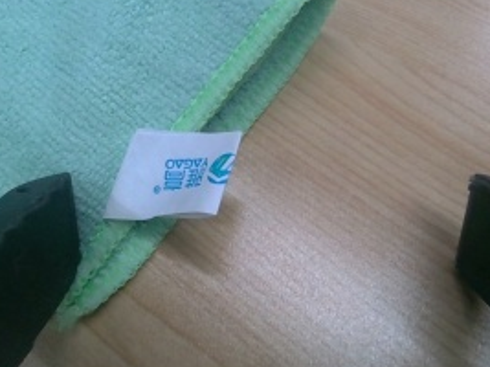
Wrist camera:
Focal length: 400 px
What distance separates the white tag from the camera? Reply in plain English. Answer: From the lens, the white tag is about 81 millimeters away.
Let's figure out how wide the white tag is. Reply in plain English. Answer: Width-wise, the white tag comes in at 17 millimeters.
